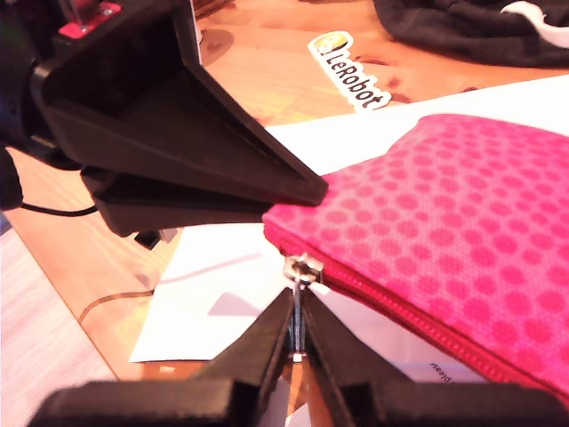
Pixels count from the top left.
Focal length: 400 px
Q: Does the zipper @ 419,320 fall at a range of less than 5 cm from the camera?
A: No.
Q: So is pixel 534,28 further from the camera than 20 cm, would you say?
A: Yes.
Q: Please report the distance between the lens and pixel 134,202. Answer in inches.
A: 5.5 in.
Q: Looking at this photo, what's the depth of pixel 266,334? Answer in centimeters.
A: 9.7 cm.
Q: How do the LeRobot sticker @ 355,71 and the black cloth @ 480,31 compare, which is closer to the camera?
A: The black cloth.
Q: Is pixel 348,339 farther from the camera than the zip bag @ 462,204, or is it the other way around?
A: The zip bag @ 462,204.
